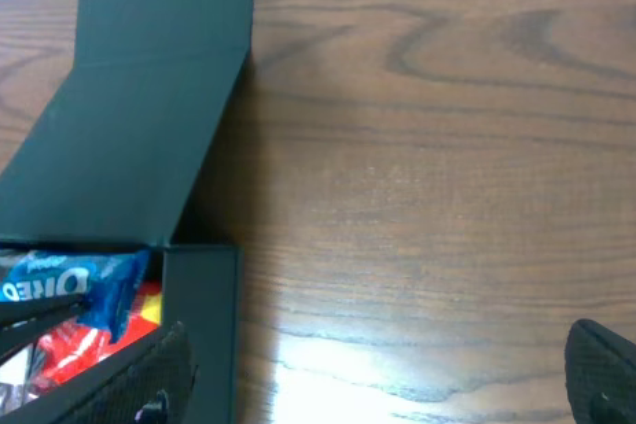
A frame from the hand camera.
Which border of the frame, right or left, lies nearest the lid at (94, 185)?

left

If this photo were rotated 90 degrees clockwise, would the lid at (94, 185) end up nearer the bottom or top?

top

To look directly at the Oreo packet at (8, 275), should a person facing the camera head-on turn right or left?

right

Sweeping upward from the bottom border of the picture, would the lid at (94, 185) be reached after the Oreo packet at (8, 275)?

yes

